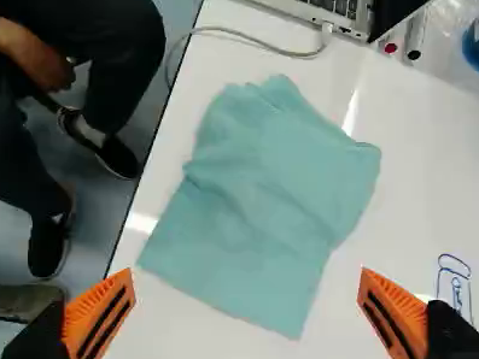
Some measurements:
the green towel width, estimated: 7 inches
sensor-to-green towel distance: 11 inches
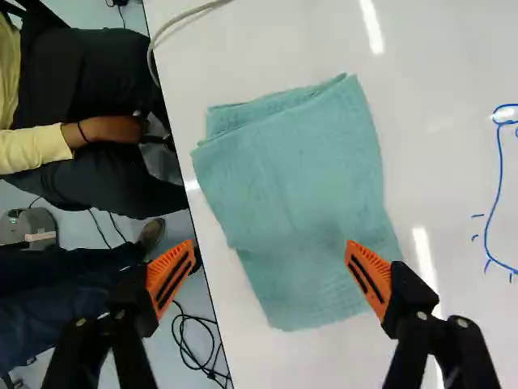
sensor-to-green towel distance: 8 inches
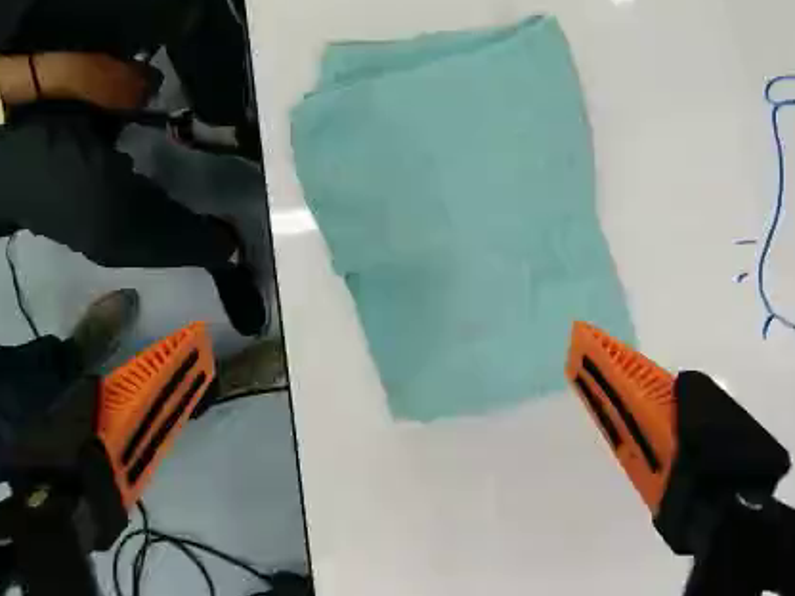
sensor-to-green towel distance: 11 inches
